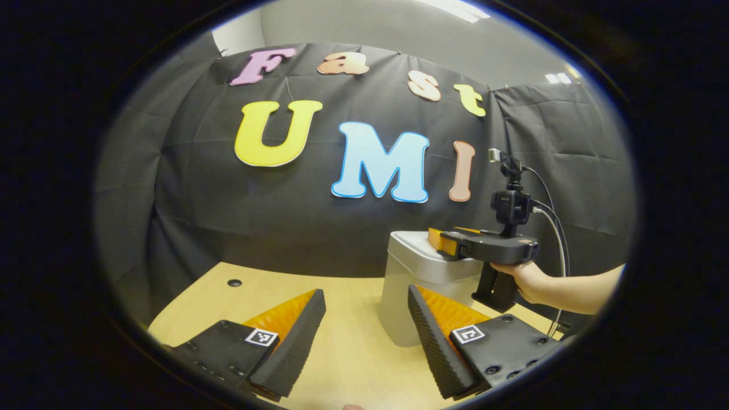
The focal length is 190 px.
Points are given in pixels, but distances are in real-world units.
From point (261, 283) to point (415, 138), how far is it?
3.053ft

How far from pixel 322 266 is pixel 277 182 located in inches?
16.79

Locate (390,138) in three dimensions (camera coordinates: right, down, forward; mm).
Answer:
(121, -349, 721)

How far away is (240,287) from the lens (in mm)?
488

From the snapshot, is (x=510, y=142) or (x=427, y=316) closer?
(x=427, y=316)

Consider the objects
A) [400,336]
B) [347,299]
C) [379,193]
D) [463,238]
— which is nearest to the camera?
[463,238]

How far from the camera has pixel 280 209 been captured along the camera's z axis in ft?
2.168

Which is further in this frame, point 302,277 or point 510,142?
point 510,142

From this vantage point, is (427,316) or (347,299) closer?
(427,316)

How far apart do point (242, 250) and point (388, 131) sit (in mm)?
859

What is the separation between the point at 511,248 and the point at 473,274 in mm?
149

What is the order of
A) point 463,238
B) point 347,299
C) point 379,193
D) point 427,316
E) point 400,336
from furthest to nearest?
point 379,193 > point 347,299 > point 400,336 > point 463,238 > point 427,316

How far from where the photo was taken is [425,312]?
0.097m

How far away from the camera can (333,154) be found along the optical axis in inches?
26.88

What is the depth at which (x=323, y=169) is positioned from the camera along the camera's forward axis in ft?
2.231

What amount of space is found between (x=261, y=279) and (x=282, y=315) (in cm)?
65.5

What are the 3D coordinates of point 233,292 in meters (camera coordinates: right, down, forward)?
(-0.442, 0.322, 0.447)

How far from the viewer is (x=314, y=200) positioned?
0.683 metres

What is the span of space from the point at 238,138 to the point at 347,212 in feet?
1.935

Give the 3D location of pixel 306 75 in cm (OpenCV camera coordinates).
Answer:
(-26.6, -72.3, 60.9)

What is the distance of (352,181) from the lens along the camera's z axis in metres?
0.685

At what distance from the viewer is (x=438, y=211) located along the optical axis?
785mm

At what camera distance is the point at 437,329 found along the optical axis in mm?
74
